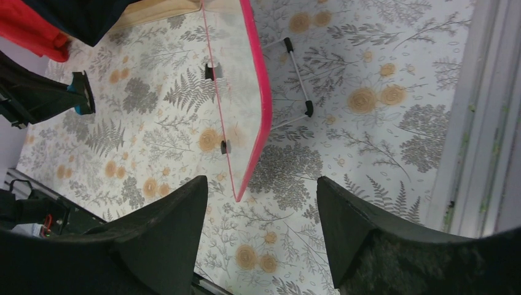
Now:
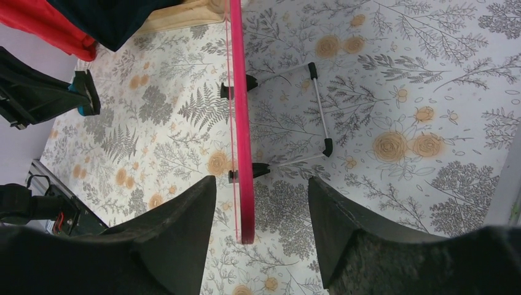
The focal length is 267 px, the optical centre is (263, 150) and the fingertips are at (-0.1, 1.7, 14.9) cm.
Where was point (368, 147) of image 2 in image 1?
[343, 104]
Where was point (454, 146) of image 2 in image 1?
[414, 92]
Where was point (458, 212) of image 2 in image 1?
[421, 145]
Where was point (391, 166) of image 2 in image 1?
[364, 117]
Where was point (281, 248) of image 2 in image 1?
[276, 204]
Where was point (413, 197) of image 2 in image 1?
[385, 140]
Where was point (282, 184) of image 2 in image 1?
[271, 147]
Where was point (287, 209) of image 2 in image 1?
[278, 169]
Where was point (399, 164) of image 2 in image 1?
[371, 114]
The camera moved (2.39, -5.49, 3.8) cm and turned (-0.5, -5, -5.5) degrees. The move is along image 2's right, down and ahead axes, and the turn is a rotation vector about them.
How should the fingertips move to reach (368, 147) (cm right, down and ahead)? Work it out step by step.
Match in image 1: (343, 104)
Lens distortion: small
Without the rotation = (343, 104) rotated by (0.5, 5, 5.5) degrees = (374, 109)
Shift in y = 109 - 147 = -38 px
Pixels from centre = 109 - 150 = -41 px
Depth = (focal length * move down - pixels from centre * move ahead) / shift = (267 * (-5.49) - (-41) * 3.8) / (-38) = (-1465.83 - (-155.8)) / (-38) = -1310.03 / (-38) = 34.5 cm
Right of the camera ≈ 13.7 cm
Down from the camera ≈ -0.5 cm
Offset = (right, down, depth) - fingertips = (13.7, -0.5, 34.5) - (-0.1, 1.7, 14.9) = (13.8, -2.2, 19.6) cm
Would the fingertips close on that exact spot? no
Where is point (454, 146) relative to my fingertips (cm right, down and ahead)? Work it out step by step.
Match in image 1: (414, 92)
Lens distortion: small
Without the rotation = (414, 92) rotated by (0.5, 5, 5.5) degrees = (452, 103)
Shift in y = 103 - 146 = -43 px
Pixels from centre = 103 - 150 = -47 px
Depth = (focal length * move down - pixels from centre * move ahead) / shift = (267 * (-5.49) - (-47) * 3.8) / (-43) = (-1465.83 - (-178.6)) / (-43) = -1287.23 / (-43) = 29.9 cm
Right of the camera ≈ 21.7 cm
Down from the camera ≈ -0.5 cm
Offset = (right, down, depth) - fingertips = (21.7, -0.5, 29.9) - (-0.1, 1.7, 14.9) = (21.8, -2.2, 15.0) cm
Would the fingertips close on that exact spot? no
